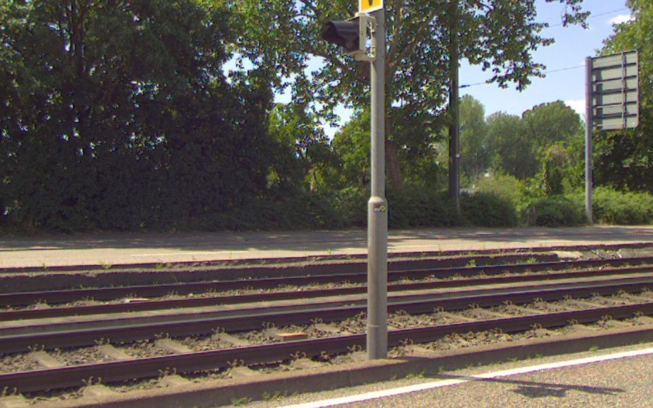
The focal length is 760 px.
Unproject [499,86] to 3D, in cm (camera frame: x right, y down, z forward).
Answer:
(616, -414, 2846)

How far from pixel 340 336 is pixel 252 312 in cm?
127

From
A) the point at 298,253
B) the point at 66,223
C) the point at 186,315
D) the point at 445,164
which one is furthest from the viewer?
the point at 445,164

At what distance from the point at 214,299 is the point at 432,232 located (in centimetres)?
1727

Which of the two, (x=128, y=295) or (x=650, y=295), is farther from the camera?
(x=650, y=295)

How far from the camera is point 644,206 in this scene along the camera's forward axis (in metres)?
41.7

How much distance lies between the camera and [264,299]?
34.7ft

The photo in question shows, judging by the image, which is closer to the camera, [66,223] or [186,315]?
[186,315]

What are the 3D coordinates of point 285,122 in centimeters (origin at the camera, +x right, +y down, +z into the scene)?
(-217, -405, 3902)

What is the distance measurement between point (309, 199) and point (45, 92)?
10307 mm

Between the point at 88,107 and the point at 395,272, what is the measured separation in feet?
40.1

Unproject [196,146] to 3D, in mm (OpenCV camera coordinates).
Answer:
(-4371, -1831, 24912)

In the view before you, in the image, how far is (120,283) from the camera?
37.8 ft

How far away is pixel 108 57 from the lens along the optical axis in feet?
67.0

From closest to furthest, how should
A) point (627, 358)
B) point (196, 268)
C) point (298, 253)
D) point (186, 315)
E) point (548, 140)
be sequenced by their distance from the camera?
point (627, 358) < point (186, 315) < point (196, 268) < point (298, 253) < point (548, 140)

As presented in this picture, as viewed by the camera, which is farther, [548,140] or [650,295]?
[548,140]

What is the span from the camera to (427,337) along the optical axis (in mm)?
8254

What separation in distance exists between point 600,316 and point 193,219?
16698 mm

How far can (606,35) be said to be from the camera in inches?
2081

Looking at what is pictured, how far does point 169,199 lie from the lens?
2435 centimetres

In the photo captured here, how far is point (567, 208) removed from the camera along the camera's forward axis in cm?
3728

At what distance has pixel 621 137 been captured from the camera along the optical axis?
156ft

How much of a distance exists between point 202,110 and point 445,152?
40.2ft
